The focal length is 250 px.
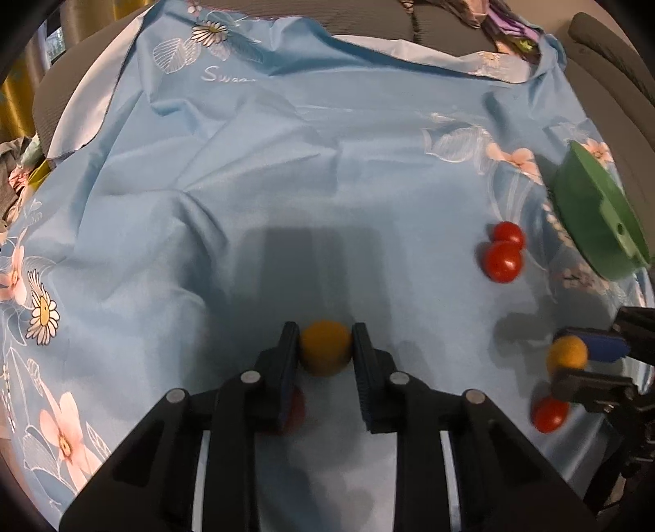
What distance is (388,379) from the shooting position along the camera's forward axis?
0.078 m

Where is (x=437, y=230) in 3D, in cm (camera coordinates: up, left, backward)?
(2.7, -7.9, -16.9)

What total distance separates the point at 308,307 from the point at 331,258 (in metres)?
0.034

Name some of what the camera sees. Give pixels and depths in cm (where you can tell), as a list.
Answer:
- yellow ball fruit (326, 353): 10.2 cm
- blue floral cloth (287, 184): 15.5 cm
- green bowl (594, 221)
- red tomato (296, 411): 10.1 cm

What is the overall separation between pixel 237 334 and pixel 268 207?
82 mm

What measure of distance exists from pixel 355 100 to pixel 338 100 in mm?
22

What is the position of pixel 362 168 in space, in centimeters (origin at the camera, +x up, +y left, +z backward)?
(7.1, -2.5, -16.9)

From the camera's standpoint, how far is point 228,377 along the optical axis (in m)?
0.098

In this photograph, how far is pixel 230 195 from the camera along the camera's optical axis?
0.145m

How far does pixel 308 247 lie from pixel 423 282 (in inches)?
2.93

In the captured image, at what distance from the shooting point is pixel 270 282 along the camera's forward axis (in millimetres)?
140

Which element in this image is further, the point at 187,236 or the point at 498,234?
the point at 498,234

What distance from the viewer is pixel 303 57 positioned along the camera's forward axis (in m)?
0.286

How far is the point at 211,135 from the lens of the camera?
19.3 cm

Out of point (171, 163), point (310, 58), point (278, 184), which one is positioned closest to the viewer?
point (278, 184)

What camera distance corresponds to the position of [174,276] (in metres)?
0.101

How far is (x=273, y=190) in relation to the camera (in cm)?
15.4

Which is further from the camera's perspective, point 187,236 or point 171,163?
point 171,163
